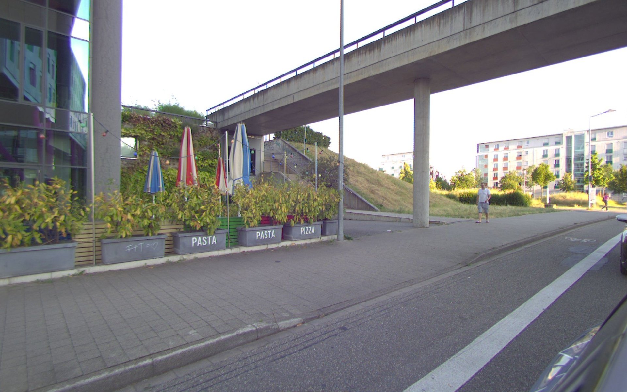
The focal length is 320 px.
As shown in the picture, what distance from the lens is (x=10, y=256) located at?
4.67 metres

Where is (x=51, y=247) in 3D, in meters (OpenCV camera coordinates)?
(-3.94, 0.81, 4.94)

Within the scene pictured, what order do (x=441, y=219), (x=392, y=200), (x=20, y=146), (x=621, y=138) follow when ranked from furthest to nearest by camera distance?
(x=621, y=138)
(x=392, y=200)
(x=441, y=219)
(x=20, y=146)

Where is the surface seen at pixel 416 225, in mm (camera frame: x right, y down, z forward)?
(4100, 1220, 12443)

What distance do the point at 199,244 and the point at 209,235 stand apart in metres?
0.27

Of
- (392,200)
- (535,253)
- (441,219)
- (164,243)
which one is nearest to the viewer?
(164,243)

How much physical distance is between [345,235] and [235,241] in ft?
10.2

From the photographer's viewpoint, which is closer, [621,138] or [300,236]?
[300,236]

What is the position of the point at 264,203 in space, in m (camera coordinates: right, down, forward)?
(-1.06, 0.26, 7.74)

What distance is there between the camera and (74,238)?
18.4ft

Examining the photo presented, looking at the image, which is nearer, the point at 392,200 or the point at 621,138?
the point at 392,200

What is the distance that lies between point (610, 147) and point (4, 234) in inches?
4287

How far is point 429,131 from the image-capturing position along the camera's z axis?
12.4 m

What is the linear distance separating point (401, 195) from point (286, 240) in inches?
767

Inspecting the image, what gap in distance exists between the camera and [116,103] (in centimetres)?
751

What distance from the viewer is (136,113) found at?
59.8 ft

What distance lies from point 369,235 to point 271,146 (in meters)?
20.1

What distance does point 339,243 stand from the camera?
326 inches

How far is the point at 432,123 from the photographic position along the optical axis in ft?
41.0

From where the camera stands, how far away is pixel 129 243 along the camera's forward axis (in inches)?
225

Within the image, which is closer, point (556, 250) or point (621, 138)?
point (556, 250)

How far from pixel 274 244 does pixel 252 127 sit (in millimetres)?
15144

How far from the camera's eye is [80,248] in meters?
5.65
